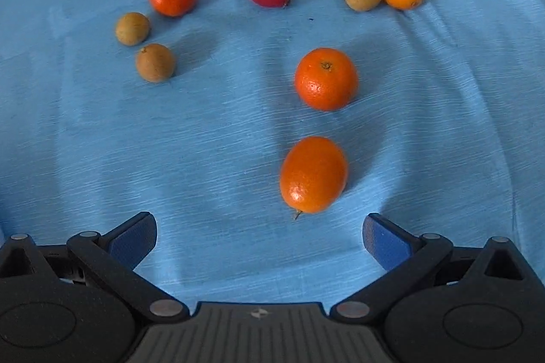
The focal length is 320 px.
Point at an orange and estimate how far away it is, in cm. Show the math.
Pixel: (326, 77)
Opposite edges: (304, 57), (349, 102)
Size in the image = √((349 − 304)² + (102 − 57)²) = 64 px
Actual size ≈ 3.6 cm
Distance from the camera = focal length × actual size ÷ size in the image = 320 × 3.6 ÷ 64 = 18.0 cm
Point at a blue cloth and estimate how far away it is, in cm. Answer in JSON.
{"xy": [475, 130], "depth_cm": 17.5}
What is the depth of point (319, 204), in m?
0.153
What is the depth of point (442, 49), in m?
0.198
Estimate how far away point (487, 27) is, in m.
0.203
